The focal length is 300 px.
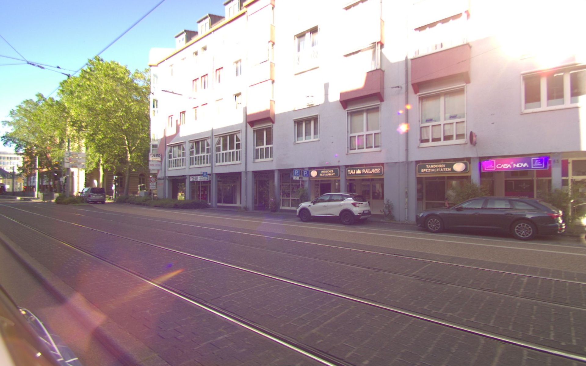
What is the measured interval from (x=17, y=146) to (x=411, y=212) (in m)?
78.4

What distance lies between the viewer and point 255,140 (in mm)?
23909

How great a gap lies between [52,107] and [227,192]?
2469cm

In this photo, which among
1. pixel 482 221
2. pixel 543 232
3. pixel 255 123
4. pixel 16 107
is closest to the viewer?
pixel 543 232

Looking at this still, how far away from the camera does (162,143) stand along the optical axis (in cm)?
3386

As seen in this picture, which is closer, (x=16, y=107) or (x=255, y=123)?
(x=255, y=123)

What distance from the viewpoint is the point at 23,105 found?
61451 millimetres

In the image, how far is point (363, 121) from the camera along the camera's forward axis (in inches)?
701

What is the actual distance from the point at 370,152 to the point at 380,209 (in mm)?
4435

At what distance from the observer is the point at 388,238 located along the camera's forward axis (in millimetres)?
10747

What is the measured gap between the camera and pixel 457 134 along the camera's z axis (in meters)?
14.5

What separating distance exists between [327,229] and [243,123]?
46.0 ft

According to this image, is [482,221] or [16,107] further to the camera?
[16,107]

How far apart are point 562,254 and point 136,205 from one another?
36122 mm

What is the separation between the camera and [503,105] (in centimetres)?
1309

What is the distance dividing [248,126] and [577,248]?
20113 millimetres

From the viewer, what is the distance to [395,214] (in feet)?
52.9

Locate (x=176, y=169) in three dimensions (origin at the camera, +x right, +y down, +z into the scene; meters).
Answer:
(-11.74, -1.24, 31.84)

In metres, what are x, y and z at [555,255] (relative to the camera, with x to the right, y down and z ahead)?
(6.82, 1.83, 7.78)

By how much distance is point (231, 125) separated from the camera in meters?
25.7

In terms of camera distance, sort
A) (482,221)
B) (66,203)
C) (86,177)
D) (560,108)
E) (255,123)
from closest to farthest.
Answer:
(482,221)
(560,108)
(255,123)
(66,203)
(86,177)

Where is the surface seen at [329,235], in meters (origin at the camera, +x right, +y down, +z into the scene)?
(1.53, 1.93, 11.39)
